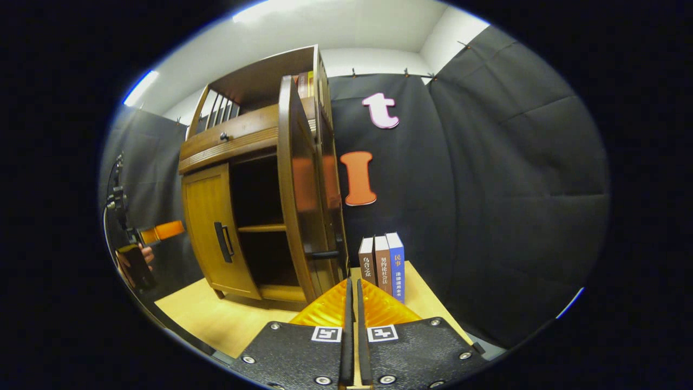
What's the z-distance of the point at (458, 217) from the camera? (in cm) about 91.9 cm
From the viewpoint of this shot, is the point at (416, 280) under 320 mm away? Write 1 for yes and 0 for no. 0
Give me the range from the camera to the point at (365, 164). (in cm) about 99.1 cm
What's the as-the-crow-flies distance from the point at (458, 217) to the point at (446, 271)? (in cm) about 42.5 cm
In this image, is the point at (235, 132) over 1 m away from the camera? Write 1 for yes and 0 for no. 0
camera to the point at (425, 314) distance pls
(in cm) about 39.6 cm
